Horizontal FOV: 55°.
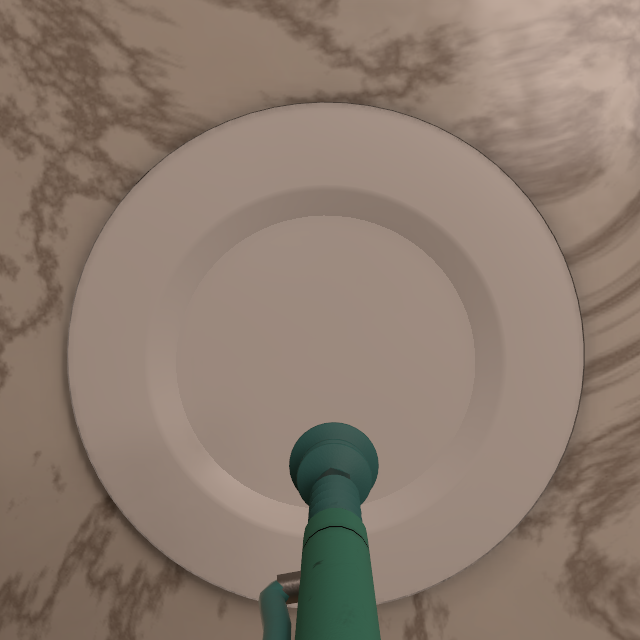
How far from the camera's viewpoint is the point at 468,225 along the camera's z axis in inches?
14.49

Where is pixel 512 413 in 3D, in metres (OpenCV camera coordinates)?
(0.121, 0.059, 0.384)

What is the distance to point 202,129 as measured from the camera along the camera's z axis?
14.68 inches

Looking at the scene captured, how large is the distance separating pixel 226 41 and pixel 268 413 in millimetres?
229

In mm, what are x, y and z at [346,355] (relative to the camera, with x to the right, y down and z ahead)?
(17, 22, 387)

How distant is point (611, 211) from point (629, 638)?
29.0cm

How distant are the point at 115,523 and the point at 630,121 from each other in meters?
0.416

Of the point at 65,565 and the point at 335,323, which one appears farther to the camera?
the point at 65,565

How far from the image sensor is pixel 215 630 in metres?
0.418

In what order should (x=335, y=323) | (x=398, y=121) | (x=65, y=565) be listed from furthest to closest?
(x=65, y=565) → (x=335, y=323) → (x=398, y=121)

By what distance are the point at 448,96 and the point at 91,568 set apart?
38.4cm

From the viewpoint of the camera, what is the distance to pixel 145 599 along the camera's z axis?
1.362ft

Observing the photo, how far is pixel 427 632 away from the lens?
418 millimetres

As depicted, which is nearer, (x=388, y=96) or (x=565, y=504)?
(x=388, y=96)

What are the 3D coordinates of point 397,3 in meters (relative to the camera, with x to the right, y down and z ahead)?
(0.046, -0.188, 0.363)

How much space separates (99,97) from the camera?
37.0 cm

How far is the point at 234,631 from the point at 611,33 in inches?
17.81

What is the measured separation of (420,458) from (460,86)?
233 millimetres

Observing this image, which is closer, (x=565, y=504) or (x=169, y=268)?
(x=169, y=268)

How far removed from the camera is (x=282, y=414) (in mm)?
392

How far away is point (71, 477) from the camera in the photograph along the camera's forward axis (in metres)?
0.403

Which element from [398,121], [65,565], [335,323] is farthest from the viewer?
[65,565]

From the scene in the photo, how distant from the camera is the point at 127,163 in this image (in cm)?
37.6
